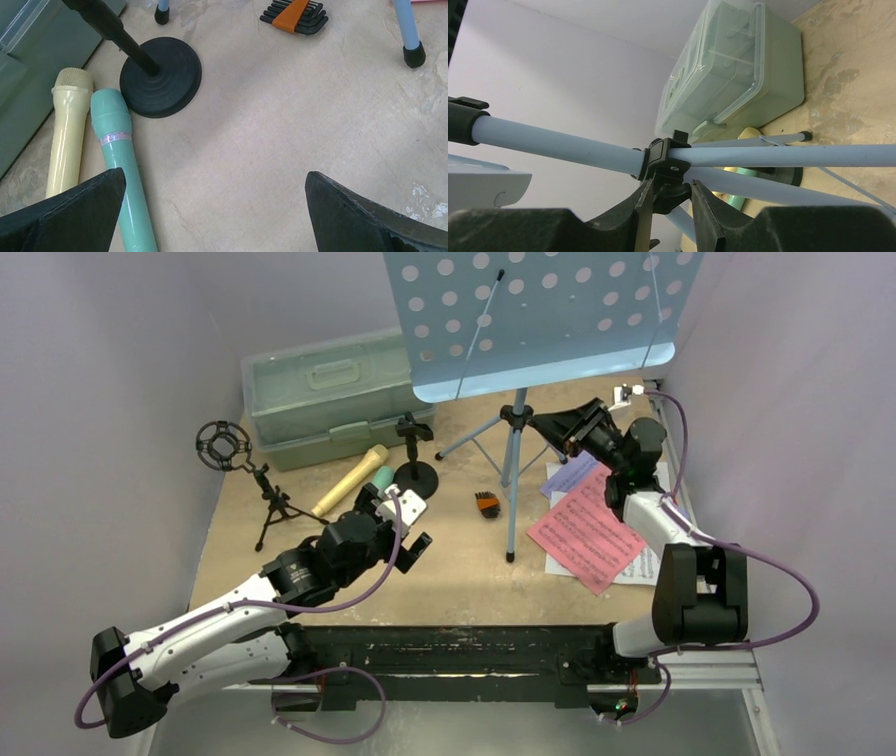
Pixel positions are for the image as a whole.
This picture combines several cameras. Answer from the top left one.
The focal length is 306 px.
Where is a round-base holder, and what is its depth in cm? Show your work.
Location: (163, 85)
Edge pixels: (130, 107), (190, 47)
Apparent size = sqrt((190 - 130)^2 + (107 - 47)^2) = 85 px
Actual size: about 10.6 cm
Depth = focal length * actual size / apparent size = 306 * 10.6 / 85 = 38.2 cm
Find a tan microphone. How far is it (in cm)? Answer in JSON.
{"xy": [67, 131], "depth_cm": 37.1}
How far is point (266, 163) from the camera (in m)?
0.335
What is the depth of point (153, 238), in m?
0.326
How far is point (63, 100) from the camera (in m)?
0.373
